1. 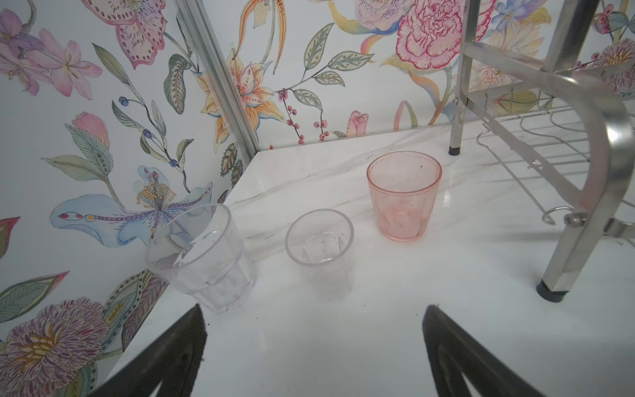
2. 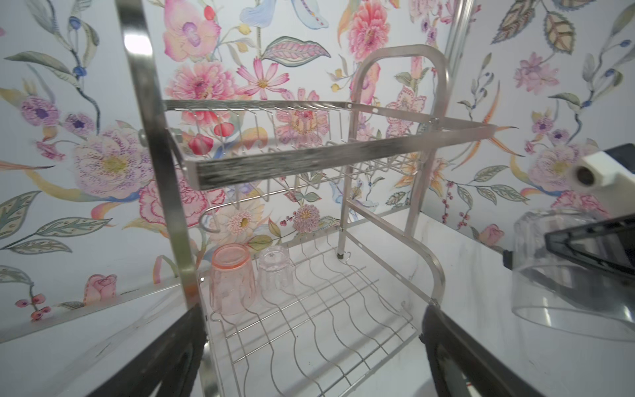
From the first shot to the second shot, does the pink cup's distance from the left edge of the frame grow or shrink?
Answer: shrink
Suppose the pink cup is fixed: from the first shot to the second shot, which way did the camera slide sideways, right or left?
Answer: right
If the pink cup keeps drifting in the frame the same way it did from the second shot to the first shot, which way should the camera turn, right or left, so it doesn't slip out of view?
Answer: right
